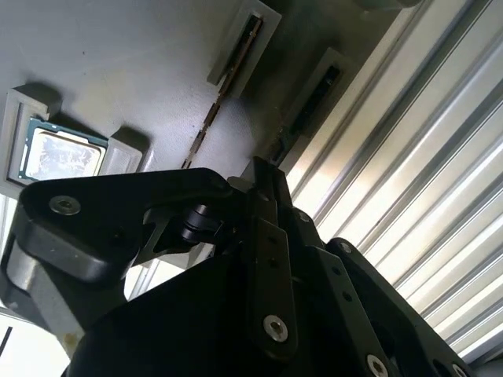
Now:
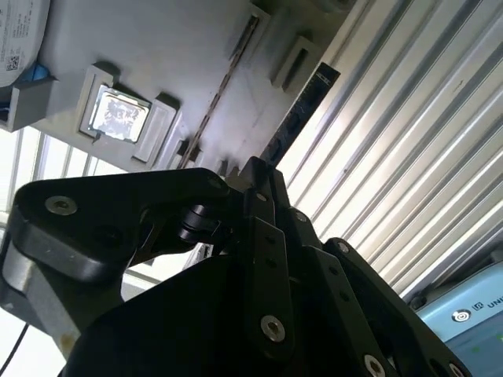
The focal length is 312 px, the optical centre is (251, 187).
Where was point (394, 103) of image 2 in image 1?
[452, 141]
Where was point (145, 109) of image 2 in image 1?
[101, 150]
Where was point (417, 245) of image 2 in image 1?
[466, 316]
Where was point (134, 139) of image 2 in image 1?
hidden
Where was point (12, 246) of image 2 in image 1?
on the gripper
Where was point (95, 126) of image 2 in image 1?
[29, 174]
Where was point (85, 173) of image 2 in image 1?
hidden
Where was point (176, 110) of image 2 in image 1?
[143, 152]
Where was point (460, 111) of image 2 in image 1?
out of view
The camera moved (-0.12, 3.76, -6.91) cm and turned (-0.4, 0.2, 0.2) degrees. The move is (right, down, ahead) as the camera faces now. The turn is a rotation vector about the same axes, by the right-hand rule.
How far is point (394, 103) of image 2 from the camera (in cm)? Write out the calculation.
Same point in image 1: (452, 141)
Lens distortion: small
With the camera's turn undone = (452, 141) rotated by (0.4, -0.2, -0.2) degrees = (451, 138)
Parallax in x = 451 − 394 = 57 px
Pixels from centre = 451 − 251 = 200 px
Depth = (focal length × move right − pixels from centre × move ahead) / parallax = (312 × (-0.12) − 200 × (-6.91)) / 57 = (-37.44 − (-1382)) / 57 = 1344.56 / 57 = 23.6 cm
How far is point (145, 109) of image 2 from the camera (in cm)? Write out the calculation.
Same point in image 1: (101, 150)
Lens distortion: small
With the camera's turn undone = (101, 150) rotated by (0.4, -0.2, -0.2) degrees = (99, 148)
Parallax in x = 99 − 145 = -46 px
Pixels from centre = 99 − 251 = -152 px
Depth = (focal length × move right − pixels from centre × move ahead) / parallax = (312 × (-0.12) − (-152) × (-6.91)) / (-46) = (-37.44 − 1050.32) / (-46) = -1087.76 / (-46) = 23.6 cm
